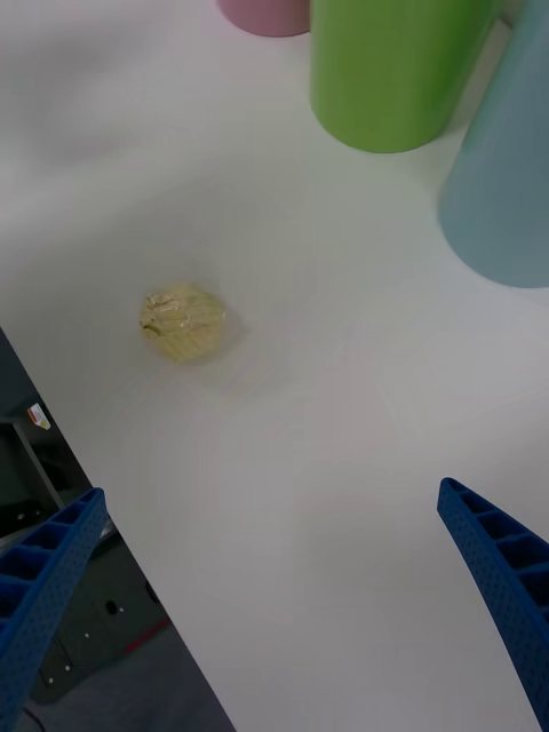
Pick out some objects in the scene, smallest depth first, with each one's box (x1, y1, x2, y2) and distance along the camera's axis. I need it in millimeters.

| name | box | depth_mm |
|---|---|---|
| light blue cup | [439, 0, 549, 287] | 330 |
| gold foil ball | [140, 284, 225, 361] | 343 |
| green cup | [311, 0, 502, 152] | 355 |
| pink cup | [218, 0, 310, 37] | 460 |

